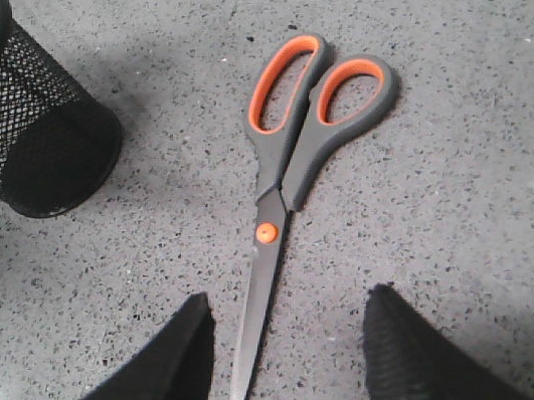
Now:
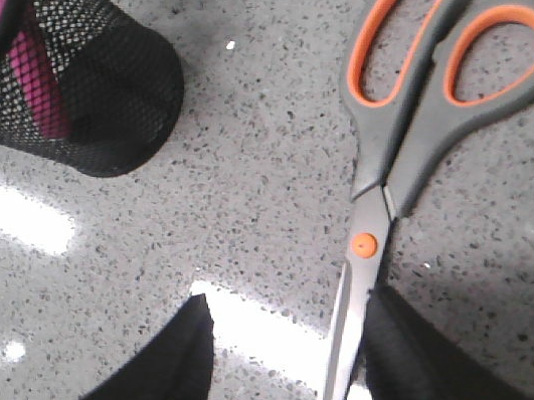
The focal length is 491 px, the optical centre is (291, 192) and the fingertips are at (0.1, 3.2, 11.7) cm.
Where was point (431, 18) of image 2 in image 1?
[305, 72]
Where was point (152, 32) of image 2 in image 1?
[98, 104]
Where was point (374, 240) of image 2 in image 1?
[275, 228]
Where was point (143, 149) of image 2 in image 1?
[82, 190]
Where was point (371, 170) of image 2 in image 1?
[270, 177]
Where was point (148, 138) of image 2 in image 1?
[88, 181]
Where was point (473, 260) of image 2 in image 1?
[350, 234]
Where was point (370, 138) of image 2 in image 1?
[268, 154]
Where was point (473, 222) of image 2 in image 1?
[347, 207]
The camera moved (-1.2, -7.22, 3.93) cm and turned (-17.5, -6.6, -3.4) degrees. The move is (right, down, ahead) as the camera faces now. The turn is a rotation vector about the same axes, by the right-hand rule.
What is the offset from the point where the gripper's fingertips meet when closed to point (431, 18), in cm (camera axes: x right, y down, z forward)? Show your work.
Same point in image 1: (305, 72)
Lens distortion: small
With the camera's turn undone = (305, 72) rotated by (17.5, 6.6, 3.4) degrees = (381, -105)
Disparity in y = -105 - 18 = -123 px
Pixels from centre = -105 - 192 = -297 px
Depth = (focal length * move down - pixels from centre * move ahead) / disparity = (491 * (-7.22) - (-297) * 3.93) / (-123) = (-3545.02 - (-1167.21)) / (-123) = -2377.81 / (-123) = 19.3 cm
Right of the camera = (x - centre x) * depth / focal length = (431 - 291) * 19.3 / 491 = 5.5 cm
Down from the camera = (y - centre y) * depth / focal length = (18 - 192) * 19.3 / 491 = -6.8 cm
Offset = (right, down, depth) - fingertips = (5.5, -6.8, 19.3) - (0.1, 3.2, 11.7) = (5.4, -10.0, 7.6) cm
Between the fingers? no
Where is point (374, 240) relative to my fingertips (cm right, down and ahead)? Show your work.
Same point in image 1: (275, 228)
Lens distortion: small
With the camera's turn undone = (275, 228) rotated by (17.5, 6.6, 3.4) degrees = (335, 76)
Disparity in y = 76 - 240 = -164 px
Pixels from centre = 76 - 192 = -116 px
Depth = (focal length * move down - pixels from centre * move ahead) / disparity = (491 * (-7.22) - (-116) * 3.93) / (-164) = (-3545.02 - (-455.88)) / (-164) = -3089.14 / (-164) = 18.8 cm
Right of the camera = (x - centre x) * depth / focal length = (374 - 291) * 18.8 / 491 = 3.2 cm
Down from the camera = (y - centre y) * depth / focal length = (240 - 192) * 18.8 / 491 = 1.8 cm
Offset = (right, down, depth) - fingertips = (3.2, 1.8, 18.8) - (0.1, 3.2, 11.7) = (3.1, -1.4, 7.1) cm
Between the fingers? no
